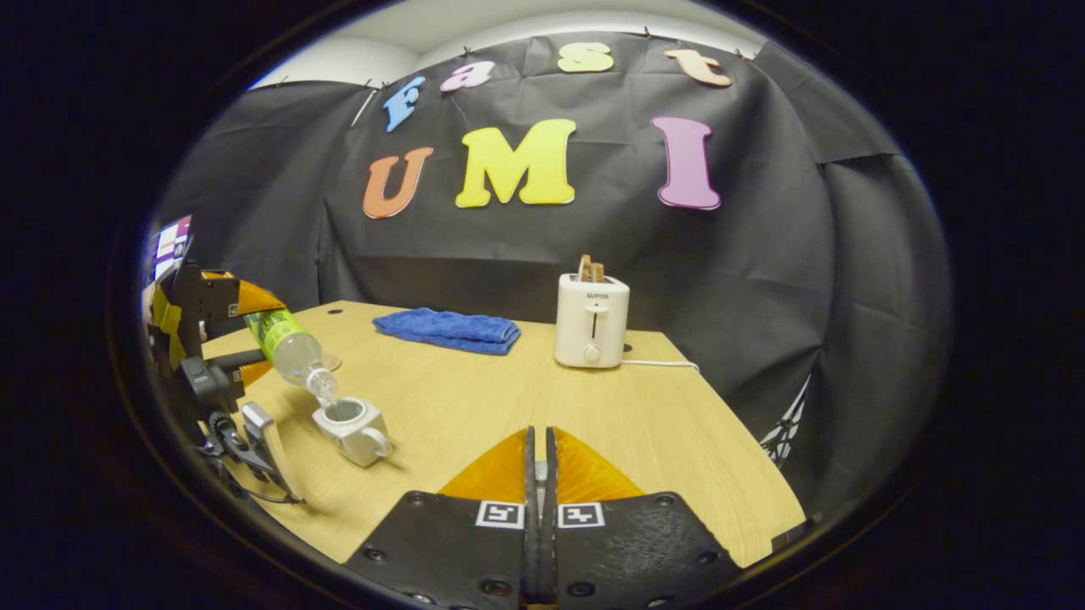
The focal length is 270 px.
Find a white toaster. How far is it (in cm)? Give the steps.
Pixel: (593, 302)
Edges: (557, 318), (626, 324)
Span in the image = √((626 − 557)² + (324 − 318)²) = 69 px
Real span ≈ 12.4 cm
Depth = focal length × real span ÷ span in the image = 270 × 12.4 ÷ 69 = 48.5 cm
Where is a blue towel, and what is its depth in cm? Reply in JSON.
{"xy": [472, 333], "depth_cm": 57.1}
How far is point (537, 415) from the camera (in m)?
0.333
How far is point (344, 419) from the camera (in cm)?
20.2
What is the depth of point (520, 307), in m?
0.760
